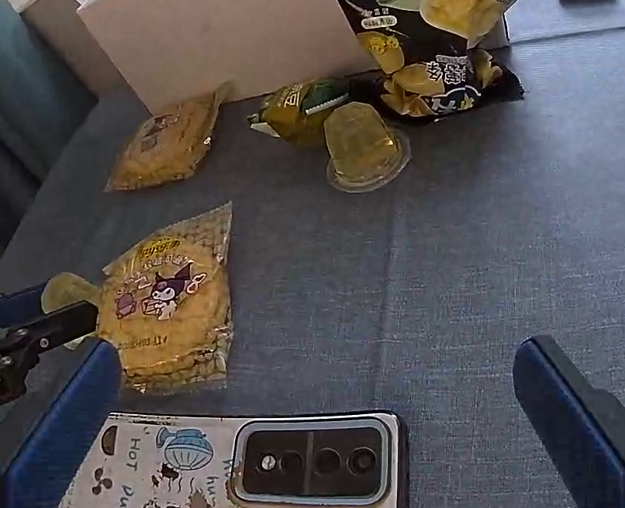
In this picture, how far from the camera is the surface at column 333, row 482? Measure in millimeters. 154 mm
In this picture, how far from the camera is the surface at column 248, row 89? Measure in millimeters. 334 mm
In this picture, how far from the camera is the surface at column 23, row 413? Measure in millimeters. 77 mm
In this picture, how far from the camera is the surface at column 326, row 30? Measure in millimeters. 281 mm
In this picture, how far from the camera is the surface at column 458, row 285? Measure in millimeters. 191 mm
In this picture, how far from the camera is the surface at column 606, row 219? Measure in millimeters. 176 mm
